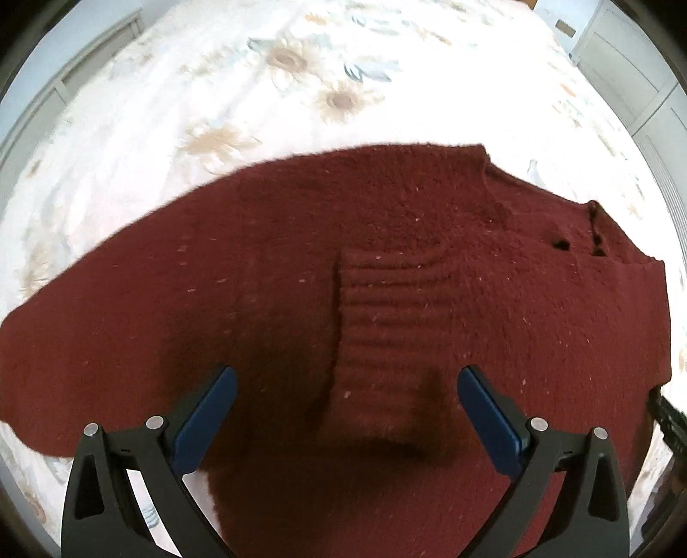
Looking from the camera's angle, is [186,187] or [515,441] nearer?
[515,441]

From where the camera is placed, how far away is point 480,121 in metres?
0.27

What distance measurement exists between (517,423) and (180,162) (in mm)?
327

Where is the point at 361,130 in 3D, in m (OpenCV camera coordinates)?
(0.013, -0.162, 0.238)

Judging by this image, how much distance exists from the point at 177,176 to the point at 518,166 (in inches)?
15.13

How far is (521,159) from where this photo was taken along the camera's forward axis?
25.6cm

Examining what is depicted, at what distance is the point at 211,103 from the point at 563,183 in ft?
1.59

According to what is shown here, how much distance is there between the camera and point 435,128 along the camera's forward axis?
0.25 metres

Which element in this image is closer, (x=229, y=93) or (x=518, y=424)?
(x=518, y=424)

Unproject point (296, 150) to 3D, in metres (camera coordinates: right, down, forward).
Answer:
(-0.049, -0.130, 0.224)

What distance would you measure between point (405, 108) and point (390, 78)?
7.8 cm

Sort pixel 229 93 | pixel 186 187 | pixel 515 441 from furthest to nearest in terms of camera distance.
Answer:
pixel 229 93, pixel 186 187, pixel 515 441

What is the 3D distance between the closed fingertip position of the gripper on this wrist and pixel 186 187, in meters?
0.22

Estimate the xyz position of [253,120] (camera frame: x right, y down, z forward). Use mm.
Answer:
(-102, -182, 233)

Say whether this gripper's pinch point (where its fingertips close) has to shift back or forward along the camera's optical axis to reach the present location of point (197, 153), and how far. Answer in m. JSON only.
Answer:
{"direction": "forward", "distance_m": 0.086}

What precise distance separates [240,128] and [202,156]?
0.170 ft

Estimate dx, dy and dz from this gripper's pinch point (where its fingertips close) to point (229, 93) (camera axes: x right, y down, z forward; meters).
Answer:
(-0.154, -0.286, 0.117)

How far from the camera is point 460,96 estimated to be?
28.1 centimetres

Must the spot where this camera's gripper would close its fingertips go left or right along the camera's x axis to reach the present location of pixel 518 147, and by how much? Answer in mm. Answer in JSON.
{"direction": "right", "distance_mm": 227}

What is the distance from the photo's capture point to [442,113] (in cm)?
26.1

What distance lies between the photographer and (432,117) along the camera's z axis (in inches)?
10.08

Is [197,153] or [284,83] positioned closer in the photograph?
[197,153]

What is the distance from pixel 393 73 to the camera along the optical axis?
0.28 metres

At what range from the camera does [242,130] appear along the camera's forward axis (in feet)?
0.75

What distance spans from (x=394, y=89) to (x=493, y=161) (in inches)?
6.06

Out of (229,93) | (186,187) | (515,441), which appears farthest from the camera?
(229,93)

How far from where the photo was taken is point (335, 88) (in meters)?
0.26
